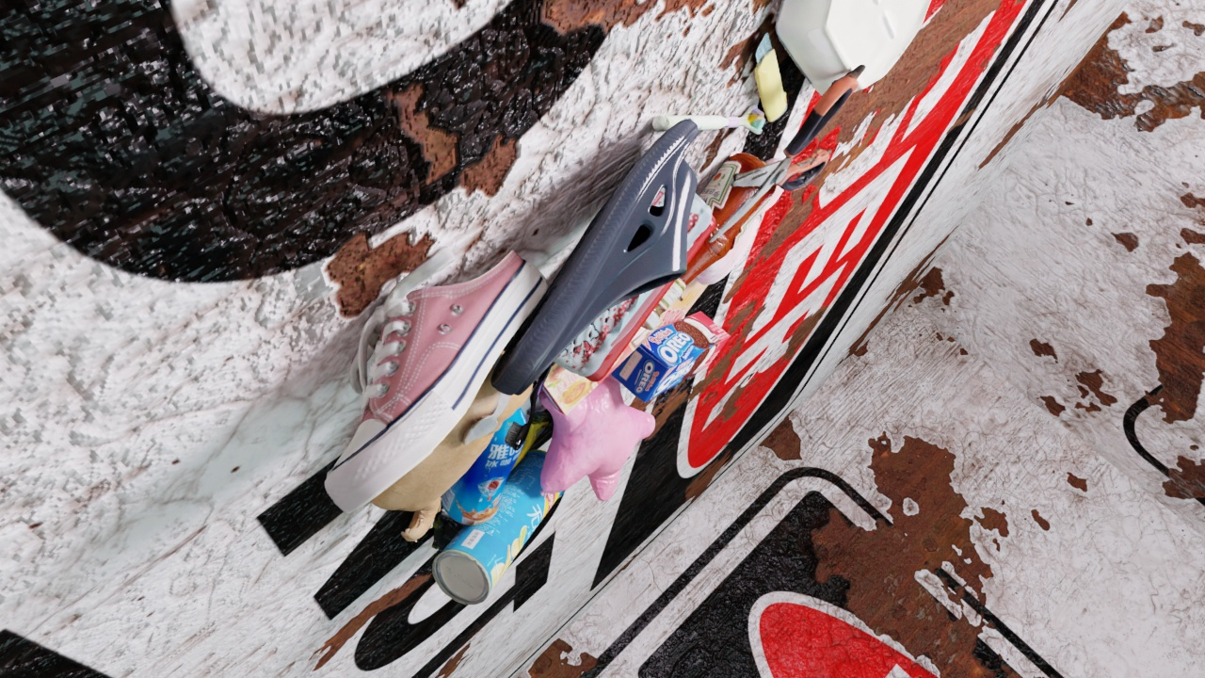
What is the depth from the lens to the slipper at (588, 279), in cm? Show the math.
Edge pixels: (698, 127), (502, 393)
Physical size parallel to the image plane ≈ 26.3 cm
Size in the image = √((698 − 502)² + (393 − 127)²) = 330 px
Focal length ≈ 860 px
Distance = focal length × physical size ÷ size in the image = 860 × 26.3 ÷ 330 = 68.5 cm
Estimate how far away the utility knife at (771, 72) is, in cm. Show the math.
Edge pixels: (759, 42), (778, 118)
Physical size parallel to the image plane ≈ 7.4 cm
Size in the image = √((778 − 759)² + (118 − 42)²) = 78 px
Distance = focal length × physical size ÷ size in the image = 860 × 7.4 ÷ 78 = 81.6 cm
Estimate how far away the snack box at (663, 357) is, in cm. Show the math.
Edge pixels: (630, 392), (708, 317)
Physical size parallel to the image plane ≈ 13.1 cm
Size in the image = √((708 − 630)² + (392 − 317)²) = 108 px
Distance = focal length × physical size ÷ size in the image = 860 × 13.1 ÷ 108 = 104.3 cm
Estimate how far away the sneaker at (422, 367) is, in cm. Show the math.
Edge pixels: (509, 253), (340, 509)
Physical size parallel to the image plane ≈ 21.3 cm
Size in the image = √((509 − 340)² + (509 − 253)²) = 307 px
Distance = focal length × physical size ÷ size in the image = 860 × 21.3 ÷ 307 = 59.7 cm
